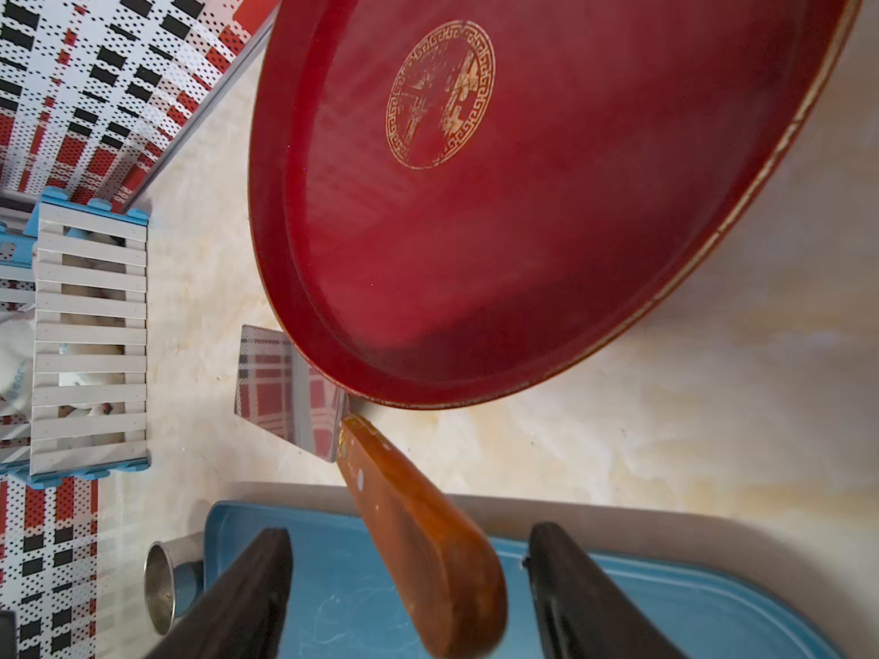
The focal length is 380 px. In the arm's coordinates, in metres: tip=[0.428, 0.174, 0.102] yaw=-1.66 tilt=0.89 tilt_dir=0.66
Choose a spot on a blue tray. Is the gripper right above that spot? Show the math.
Blue tray: pixel (350, 641)
Going straight down, the gripper lands at: (407, 555)
Gap right in the image ~ -0.112 m
Gap up in the image ~ -0.093 m
Image right, in the arm's axes = (cos(yaw), sin(yaw)) = (cos(-1.66), sin(-1.66)) = (-0.089, -0.996)
Image up, in the arm's axes = (-sin(yaw), cos(yaw)) = (0.996, -0.089)
Move = gap right * image right + gap up * image up = -0.112 * (-0.089, -0.996) + (-0.093) * (0.996, -0.089) = (-0.083, 0.120) m
New position = tip + move = (0.428, 0.174) + (-0.083, 0.120) = (0.345, 0.294) m
Length of the move = sqrt((-0.083)**2 + 0.120**2) = 0.146 m
Lined up (within 0.02 m)? 0.146 >= 0.02, so no
